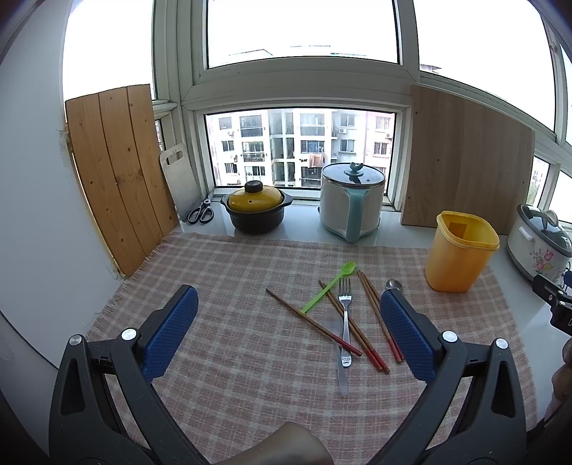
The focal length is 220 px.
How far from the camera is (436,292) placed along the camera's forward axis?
0.374 m

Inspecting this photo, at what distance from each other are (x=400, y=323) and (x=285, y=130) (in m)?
0.677

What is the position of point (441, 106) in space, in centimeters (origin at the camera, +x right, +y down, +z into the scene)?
(42.5, -32.9, 42.7)

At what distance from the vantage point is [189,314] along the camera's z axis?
95 mm

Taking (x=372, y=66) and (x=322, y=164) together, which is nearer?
(x=372, y=66)

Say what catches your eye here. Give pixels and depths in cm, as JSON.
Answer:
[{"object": "checked cloth", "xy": [232, 272], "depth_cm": 46.4}, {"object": "empty yellow tub", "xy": [459, 250], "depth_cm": 30.4}, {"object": "knife", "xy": [338, 365], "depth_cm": 28.0}, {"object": "yellow-lidded black pot", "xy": [255, 211], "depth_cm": 53.8}, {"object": "green plastic spoon", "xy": [347, 269], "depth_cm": 45.0}, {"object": "white kettle-like cooker", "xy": [352, 200], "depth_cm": 46.0}]

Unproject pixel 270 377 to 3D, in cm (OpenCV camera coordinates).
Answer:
(-2.5, 22.5, 27.0)

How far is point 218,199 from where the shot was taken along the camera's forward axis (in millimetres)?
769

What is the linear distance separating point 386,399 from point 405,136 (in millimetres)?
637

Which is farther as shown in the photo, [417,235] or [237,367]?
[417,235]

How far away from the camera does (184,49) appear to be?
1.564 ft

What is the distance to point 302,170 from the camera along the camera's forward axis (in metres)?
0.725

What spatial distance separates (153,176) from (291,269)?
443 millimetres

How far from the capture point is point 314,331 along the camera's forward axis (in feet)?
1.113

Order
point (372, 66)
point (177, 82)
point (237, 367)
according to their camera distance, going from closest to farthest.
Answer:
point (237, 367), point (372, 66), point (177, 82)

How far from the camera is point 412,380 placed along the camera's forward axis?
0.235 m

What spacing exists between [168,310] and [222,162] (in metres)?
0.751

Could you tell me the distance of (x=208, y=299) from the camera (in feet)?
1.308
